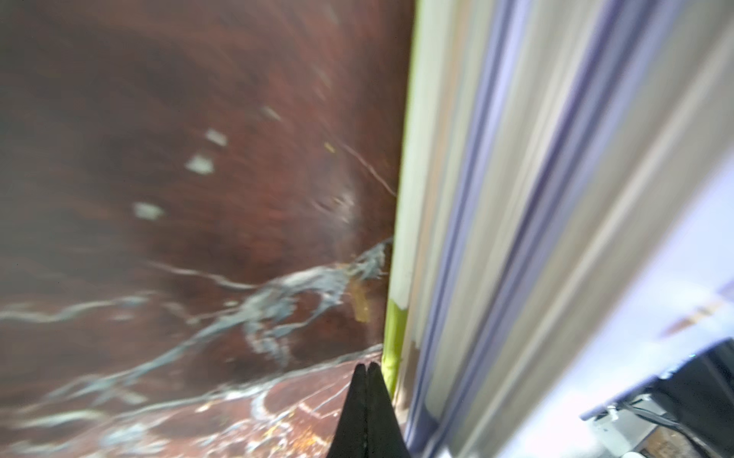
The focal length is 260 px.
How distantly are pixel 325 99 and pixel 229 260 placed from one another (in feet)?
0.148

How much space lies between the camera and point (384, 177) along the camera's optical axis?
7.1 centimetres

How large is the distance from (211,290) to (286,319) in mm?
24

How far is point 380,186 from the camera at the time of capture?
7.2 cm

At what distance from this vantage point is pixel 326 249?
0.249 ft

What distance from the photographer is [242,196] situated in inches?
2.41

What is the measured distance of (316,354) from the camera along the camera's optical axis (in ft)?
0.311

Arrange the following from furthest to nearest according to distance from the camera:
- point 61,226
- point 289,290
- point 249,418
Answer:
1. point 249,418
2. point 289,290
3. point 61,226

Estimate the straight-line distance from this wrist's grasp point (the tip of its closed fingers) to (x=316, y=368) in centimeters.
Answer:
1.9

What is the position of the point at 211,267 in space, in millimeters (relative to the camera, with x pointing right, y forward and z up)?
(-40, 66, -10)

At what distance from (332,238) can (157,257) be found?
0.139 feet

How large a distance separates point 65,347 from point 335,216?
0.073 metres

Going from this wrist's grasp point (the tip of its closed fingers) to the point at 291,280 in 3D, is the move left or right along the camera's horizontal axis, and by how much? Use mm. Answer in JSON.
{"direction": "left", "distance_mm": 22}

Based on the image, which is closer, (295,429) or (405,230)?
(405,230)

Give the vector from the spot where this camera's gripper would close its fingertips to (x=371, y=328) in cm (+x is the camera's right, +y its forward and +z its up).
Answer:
(0.2, 0.3, 1.5)

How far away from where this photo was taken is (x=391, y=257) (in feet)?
0.280

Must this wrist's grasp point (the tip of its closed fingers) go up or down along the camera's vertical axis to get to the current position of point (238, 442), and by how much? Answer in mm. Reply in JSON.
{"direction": "down", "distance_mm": 30}

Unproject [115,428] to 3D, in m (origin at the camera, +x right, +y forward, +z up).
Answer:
(-0.078, 0.079, -0.058)

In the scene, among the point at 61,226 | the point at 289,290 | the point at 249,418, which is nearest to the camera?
the point at 61,226

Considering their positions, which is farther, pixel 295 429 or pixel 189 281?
pixel 295 429

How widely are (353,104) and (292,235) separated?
0.035 metres

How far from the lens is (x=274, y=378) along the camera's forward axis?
0.305 feet

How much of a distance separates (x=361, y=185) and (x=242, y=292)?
1.73 inches

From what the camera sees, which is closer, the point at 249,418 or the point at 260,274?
the point at 260,274

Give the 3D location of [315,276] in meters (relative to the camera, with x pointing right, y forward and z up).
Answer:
(-0.015, 0.079, -0.014)

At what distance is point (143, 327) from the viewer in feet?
0.222

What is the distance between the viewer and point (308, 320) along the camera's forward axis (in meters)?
0.086
